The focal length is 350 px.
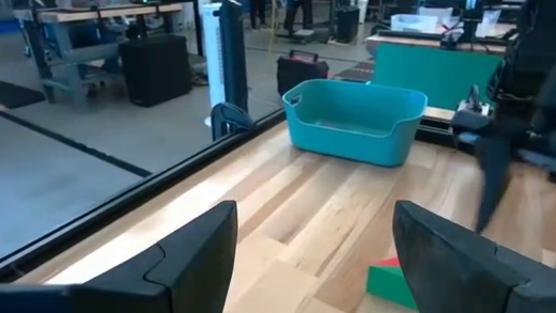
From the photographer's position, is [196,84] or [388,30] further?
[196,84]

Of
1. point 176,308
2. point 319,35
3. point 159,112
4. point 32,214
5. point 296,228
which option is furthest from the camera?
point 319,35

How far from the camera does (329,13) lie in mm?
4577

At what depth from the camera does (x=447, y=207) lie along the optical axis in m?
0.405

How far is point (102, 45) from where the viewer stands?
3411mm

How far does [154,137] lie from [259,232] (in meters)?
2.585

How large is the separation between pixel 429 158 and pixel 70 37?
11.876 ft

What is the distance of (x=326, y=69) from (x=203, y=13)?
3.932 feet

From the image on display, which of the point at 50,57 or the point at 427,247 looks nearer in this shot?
the point at 427,247

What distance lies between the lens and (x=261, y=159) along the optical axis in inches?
20.60

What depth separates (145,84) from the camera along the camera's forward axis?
3.312 metres

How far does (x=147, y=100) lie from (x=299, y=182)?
3.241m

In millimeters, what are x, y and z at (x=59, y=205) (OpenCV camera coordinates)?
(-1232, 278, 1974)

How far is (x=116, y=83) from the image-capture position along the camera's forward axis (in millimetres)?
3991

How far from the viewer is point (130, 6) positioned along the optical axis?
3298 mm

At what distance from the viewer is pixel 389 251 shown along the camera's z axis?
0.342 m

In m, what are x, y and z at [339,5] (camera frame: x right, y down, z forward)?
(0.816, -1.993, 4.557)

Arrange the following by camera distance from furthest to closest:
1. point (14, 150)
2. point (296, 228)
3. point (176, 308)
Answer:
point (14, 150)
point (296, 228)
point (176, 308)

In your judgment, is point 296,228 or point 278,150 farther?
point 278,150

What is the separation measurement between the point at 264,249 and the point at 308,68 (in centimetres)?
299.2

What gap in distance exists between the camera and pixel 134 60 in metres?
3.266

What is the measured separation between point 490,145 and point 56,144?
3050 millimetres

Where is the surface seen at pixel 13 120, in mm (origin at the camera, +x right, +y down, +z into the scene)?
(-2390, -328, 3172)
